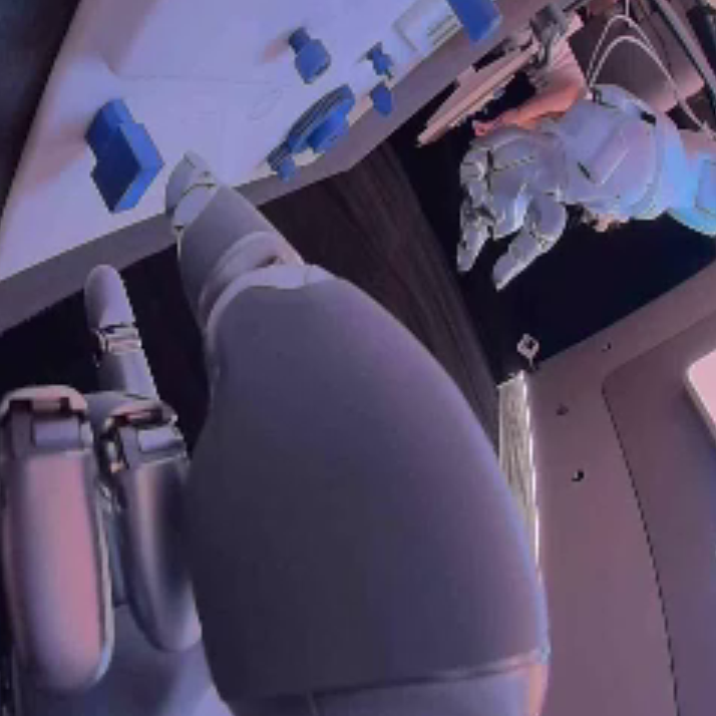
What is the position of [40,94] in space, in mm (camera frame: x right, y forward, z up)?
(-88, 84, 65)

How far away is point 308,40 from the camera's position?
135 millimetres

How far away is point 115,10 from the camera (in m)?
0.07

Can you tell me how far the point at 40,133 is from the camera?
90 millimetres

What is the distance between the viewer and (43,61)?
0.07 metres

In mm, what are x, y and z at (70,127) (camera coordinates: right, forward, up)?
(-88, 99, 62)

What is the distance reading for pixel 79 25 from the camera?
0.07 m

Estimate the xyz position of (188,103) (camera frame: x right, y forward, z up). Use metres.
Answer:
(-0.066, 0.146, 0.086)

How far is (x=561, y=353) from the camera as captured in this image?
9.203 ft

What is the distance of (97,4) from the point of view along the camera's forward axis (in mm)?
70

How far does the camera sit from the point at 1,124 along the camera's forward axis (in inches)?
3.06

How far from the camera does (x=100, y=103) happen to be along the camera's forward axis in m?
0.10
